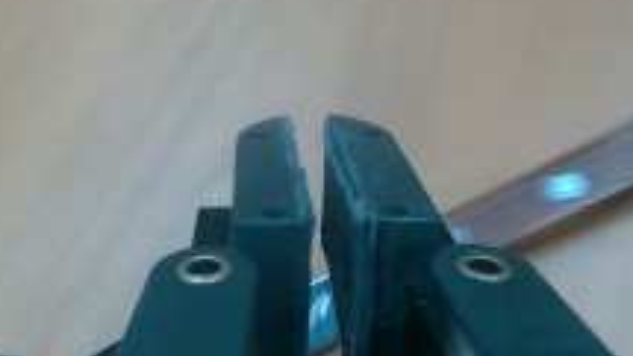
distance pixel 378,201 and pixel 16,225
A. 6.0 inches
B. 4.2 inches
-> B. 4.2 inches
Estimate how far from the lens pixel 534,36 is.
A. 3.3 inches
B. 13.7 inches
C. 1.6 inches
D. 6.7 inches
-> D. 6.7 inches
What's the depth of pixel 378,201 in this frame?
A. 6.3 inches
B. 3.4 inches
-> B. 3.4 inches
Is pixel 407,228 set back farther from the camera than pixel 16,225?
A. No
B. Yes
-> A. No
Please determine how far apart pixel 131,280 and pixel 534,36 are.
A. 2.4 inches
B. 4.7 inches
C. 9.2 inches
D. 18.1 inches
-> B. 4.7 inches
